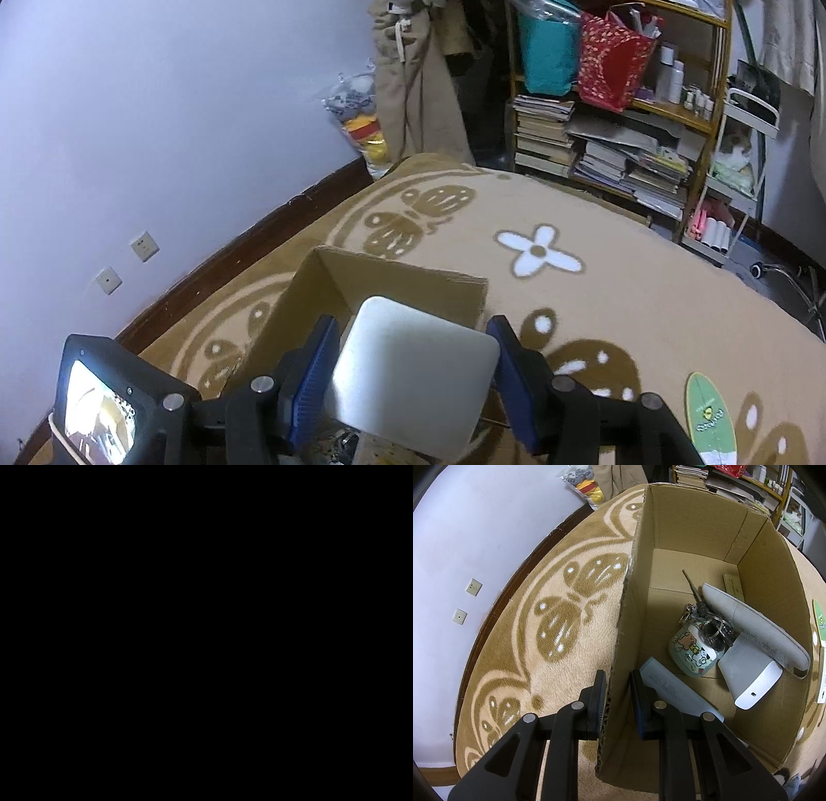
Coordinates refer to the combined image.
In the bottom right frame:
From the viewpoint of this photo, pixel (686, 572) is 7.4 inches away.
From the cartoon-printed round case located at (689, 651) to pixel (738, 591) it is 4.9 inches.
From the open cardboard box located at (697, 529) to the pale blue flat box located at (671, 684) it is 7.2 inches.
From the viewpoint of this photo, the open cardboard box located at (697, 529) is 5.8 inches away.
